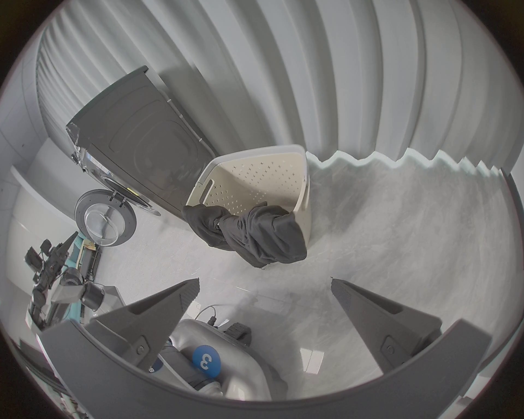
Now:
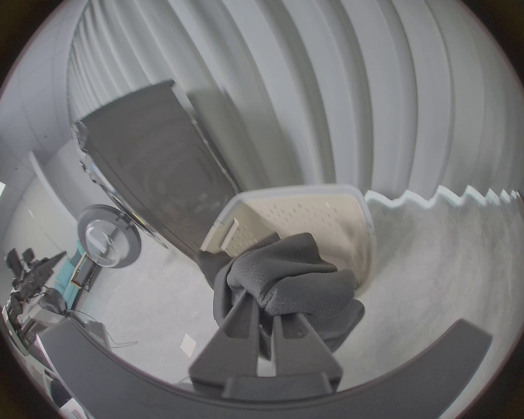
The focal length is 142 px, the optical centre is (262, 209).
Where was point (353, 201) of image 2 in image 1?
[300, 157]
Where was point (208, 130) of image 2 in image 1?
[182, 104]
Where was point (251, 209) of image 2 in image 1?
[224, 170]
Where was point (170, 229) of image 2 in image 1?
[160, 196]
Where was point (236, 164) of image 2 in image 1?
[212, 132]
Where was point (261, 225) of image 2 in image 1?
[234, 183]
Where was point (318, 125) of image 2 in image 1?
[282, 92]
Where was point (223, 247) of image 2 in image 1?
[203, 202]
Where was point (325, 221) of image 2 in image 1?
[285, 175]
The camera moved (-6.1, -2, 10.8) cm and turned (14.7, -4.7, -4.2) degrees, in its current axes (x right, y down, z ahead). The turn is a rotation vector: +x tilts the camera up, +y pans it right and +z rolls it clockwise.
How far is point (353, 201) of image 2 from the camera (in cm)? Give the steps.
Match in image 1: (300, 157)
Lens distortion: too large to triangulate
Depth ≈ 29.8 cm
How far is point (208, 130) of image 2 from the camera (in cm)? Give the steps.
Match in image 1: (182, 104)
Lens distortion: too large to triangulate
Depth ≈ 61.3 cm
